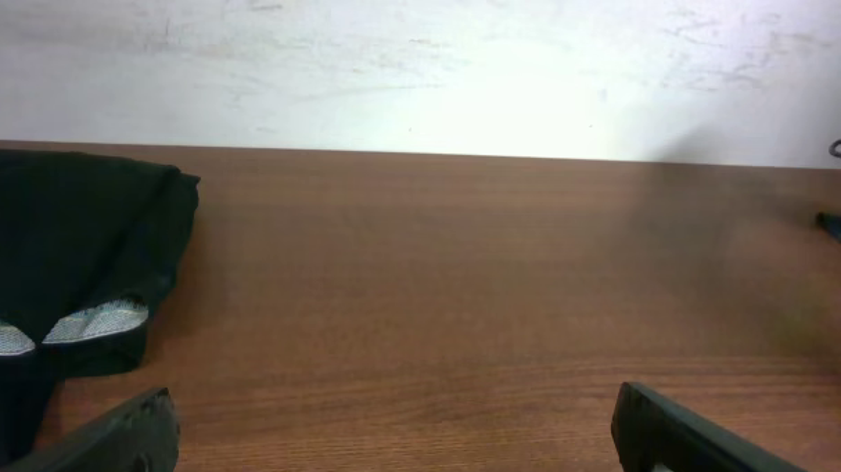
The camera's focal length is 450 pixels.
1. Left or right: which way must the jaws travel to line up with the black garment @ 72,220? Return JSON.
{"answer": "left"}
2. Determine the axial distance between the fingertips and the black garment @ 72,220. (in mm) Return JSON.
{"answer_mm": 222}
